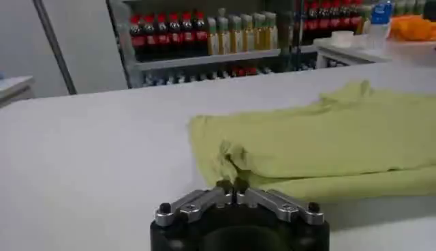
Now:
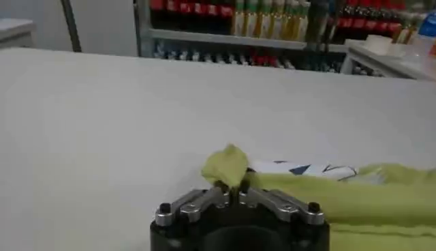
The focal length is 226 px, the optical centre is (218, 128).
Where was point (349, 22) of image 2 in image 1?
[315, 23]
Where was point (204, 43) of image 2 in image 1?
[187, 67]
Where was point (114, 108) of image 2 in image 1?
[109, 133]
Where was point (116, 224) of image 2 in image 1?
[118, 210]
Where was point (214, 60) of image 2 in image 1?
[199, 79]
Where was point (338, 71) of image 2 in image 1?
[315, 68]
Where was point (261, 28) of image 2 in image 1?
[236, 44]
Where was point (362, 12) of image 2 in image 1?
[324, 13]
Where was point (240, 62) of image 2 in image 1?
[223, 77]
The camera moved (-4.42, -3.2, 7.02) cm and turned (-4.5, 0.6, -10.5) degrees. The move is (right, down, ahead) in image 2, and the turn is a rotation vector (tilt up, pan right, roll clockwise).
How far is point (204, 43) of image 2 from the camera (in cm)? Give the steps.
Match in image 1: (187, 67)
Lens distortion: small
Corrected for the turn = (187, 67) rotated by (4.5, -0.6, 10.5) degrees = (197, 42)
Shift in x = 197 - 204 = -7 px, too small to triangulate
Depth ≈ 143.2 cm
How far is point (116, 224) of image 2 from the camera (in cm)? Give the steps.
Match in image 1: (118, 210)
Lens distortion: small
Corrected for the turn = (118, 210) rotated by (4.5, -0.6, 10.5) degrees = (106, 172)
Shift in y = 172 - 224 = -52 px
Pixels from centre = 172 - 128 = 44 px
Depth = (focal length * move down - pixels from centre * move ahead) / shift = (226 * (-3.2) - 44 * 7.02) / (-52) = (-723.2 - 308.88) / (-52) = -1032.08 / (-52) = 19.8 cm
